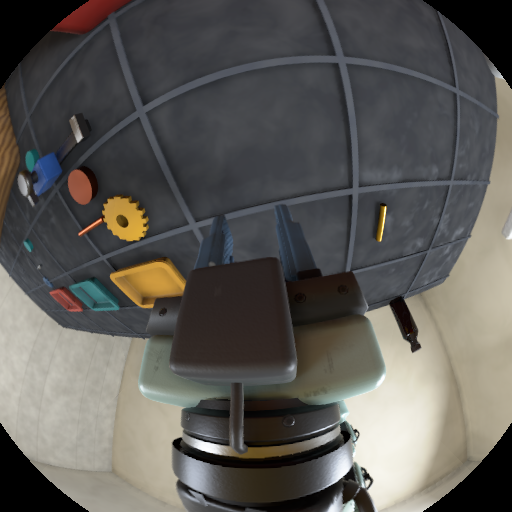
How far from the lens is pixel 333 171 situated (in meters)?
0.175

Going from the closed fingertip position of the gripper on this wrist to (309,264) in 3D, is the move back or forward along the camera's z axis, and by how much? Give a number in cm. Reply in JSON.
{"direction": "back", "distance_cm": 6.4}

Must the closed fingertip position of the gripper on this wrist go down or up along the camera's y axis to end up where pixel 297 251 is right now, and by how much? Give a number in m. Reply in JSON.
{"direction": "down", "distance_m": 0.026}

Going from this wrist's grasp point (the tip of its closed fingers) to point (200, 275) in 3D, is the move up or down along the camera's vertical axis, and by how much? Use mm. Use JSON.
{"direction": "down", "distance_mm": 34}

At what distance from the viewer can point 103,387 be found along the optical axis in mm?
1430

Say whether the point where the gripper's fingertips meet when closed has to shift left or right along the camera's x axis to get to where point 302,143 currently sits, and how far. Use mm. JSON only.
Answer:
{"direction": "right", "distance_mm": 50}

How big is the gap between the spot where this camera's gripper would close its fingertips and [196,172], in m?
0.088

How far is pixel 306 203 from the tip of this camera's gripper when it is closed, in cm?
8.5

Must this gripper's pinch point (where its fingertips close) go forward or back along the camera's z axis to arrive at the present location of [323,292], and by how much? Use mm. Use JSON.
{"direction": "back", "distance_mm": 88}

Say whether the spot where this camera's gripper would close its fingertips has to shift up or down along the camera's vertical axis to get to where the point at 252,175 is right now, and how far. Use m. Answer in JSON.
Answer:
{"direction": "up", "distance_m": 0.056}

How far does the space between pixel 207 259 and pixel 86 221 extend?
0.261 metres

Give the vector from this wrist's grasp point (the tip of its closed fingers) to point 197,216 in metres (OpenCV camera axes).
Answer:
(-0.068, -0.020, 0.056)

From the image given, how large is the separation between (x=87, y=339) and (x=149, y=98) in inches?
111.90

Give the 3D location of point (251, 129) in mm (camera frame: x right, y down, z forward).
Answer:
(-4, -121, 147)

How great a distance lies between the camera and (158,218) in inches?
8.28

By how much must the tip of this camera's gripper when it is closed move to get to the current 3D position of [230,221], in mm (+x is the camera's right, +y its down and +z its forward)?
(-28, -14, 63)

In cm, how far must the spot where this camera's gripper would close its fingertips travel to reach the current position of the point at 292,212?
7.7

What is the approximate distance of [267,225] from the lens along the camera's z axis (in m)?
0.224

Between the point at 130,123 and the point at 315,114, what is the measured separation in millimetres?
190

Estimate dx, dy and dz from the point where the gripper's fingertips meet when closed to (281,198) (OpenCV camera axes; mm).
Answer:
(32, -37, 44)
